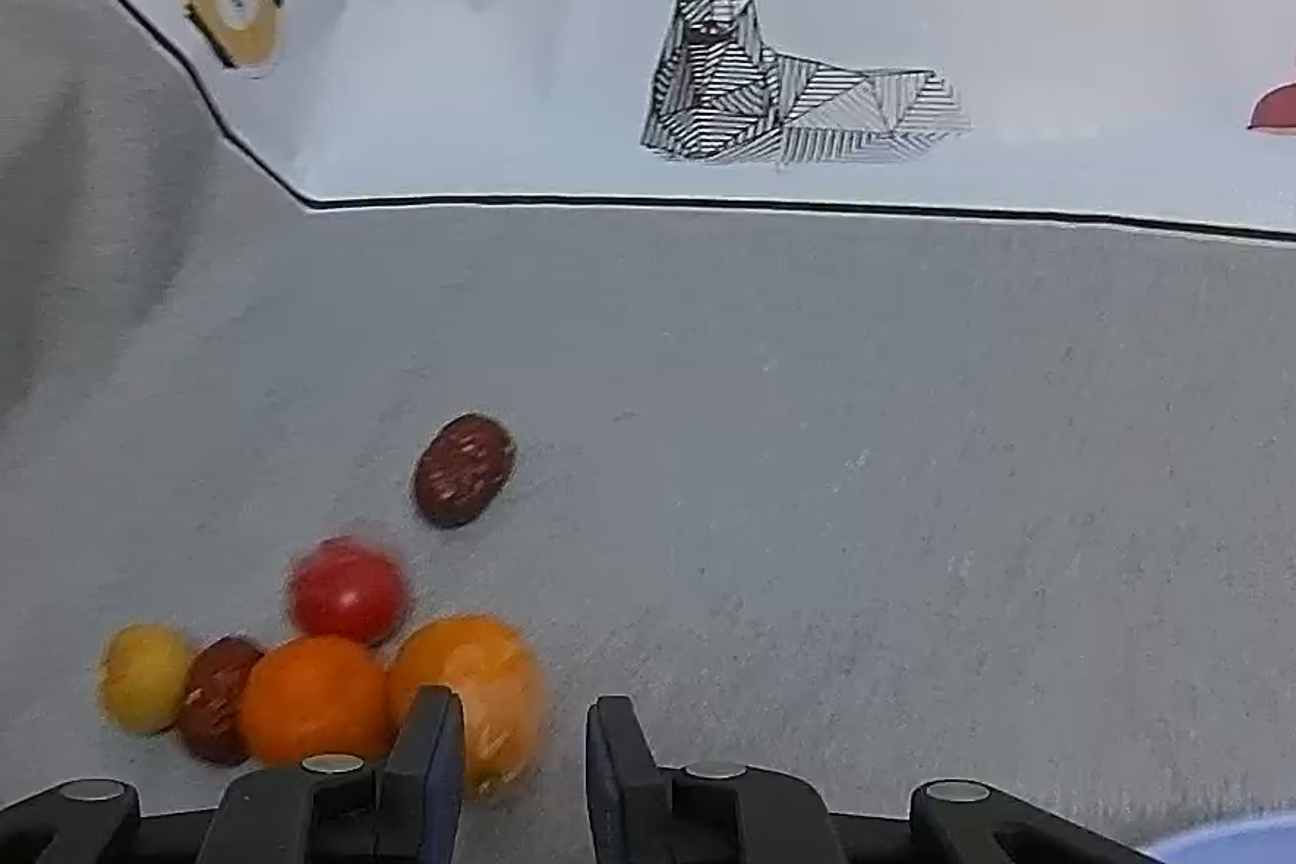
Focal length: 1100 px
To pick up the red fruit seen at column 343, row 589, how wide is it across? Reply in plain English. roughly 3.0 cm
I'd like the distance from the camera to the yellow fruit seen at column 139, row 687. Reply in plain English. It's about 26.5 cm away.
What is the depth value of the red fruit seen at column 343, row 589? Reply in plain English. 26.8 cm, roughly.
